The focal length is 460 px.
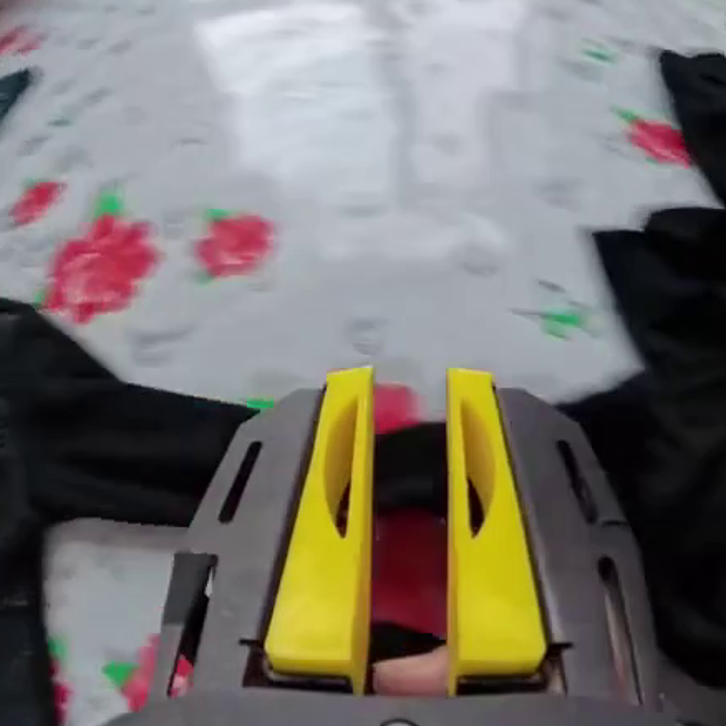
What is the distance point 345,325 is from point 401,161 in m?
0.201

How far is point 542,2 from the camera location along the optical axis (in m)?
0.604

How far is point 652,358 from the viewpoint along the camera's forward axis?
1.210ft

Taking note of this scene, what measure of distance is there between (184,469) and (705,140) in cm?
69.9

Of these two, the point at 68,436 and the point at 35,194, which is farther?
the point at 35,194

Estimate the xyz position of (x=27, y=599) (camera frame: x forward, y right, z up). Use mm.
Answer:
(321, -305, -207)

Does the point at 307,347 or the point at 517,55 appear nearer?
the point at 307,347

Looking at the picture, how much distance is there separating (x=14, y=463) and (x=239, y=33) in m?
0.644

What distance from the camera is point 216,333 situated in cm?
40.4

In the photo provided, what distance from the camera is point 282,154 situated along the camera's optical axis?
48.0 cm

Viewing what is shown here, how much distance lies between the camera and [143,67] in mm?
580

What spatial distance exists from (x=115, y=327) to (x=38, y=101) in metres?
0.526

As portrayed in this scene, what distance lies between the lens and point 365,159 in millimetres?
470

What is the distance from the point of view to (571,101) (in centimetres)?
50.1

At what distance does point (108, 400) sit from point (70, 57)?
2.321 ft

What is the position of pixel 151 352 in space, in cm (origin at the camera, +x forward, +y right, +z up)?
(40.2, -19.4, 1.1)

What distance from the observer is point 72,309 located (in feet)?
1.402

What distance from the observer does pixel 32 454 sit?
36.5 centimetres

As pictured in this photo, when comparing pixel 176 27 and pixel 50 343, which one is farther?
pixel 176 27

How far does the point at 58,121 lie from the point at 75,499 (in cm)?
55.6

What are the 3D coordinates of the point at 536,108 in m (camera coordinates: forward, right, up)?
(0.496, 0.208, 0.313)
